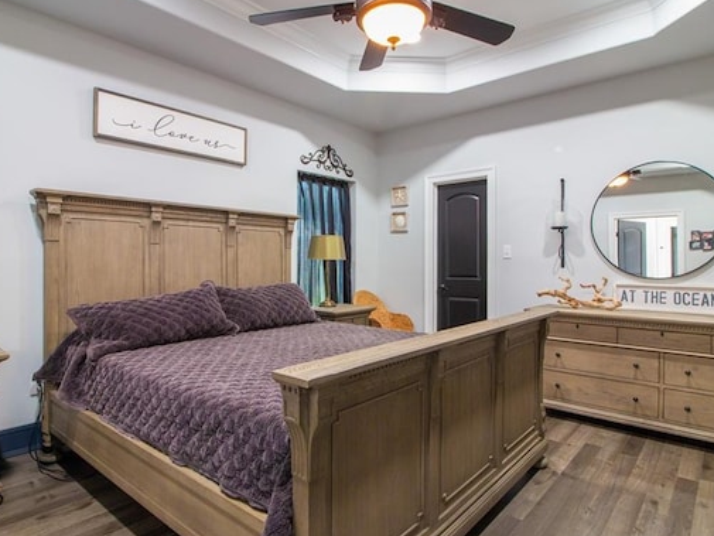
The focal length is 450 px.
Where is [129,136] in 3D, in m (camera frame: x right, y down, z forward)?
(-1.58, -0.91, 3.08)

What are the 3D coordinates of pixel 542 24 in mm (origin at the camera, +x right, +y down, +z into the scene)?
(1358, -1791, 3362)

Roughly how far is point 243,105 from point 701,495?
3.99 m

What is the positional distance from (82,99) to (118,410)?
81.1 inches

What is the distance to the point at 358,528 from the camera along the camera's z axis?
1391mm

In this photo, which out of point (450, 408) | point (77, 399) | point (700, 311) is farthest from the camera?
point (700, 311)

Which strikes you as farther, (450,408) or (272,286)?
(272,286)

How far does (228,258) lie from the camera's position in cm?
357

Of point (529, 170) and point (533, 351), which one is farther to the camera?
point (529, 170)

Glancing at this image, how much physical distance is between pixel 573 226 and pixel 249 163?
2.83m

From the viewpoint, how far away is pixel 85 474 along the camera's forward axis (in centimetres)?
242

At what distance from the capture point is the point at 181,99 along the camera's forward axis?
3.38 metres

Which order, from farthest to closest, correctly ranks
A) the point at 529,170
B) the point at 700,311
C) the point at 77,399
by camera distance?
the point at 529,170 → the point at 700,311 → the point at 77,399

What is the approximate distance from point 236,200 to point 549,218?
272 centimetres

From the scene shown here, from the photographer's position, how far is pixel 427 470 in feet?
5.55

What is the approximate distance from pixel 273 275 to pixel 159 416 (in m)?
2.18

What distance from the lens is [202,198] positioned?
3.53 metres

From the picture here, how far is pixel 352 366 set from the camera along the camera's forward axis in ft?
4.19

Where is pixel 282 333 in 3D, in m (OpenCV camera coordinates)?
(-0.50, 0.43, 2.96)

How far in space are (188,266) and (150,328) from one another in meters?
0.92

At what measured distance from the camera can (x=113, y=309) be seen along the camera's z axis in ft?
8.03

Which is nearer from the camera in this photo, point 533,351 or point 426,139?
point 533,351

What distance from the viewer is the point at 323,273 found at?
4581 millimetres
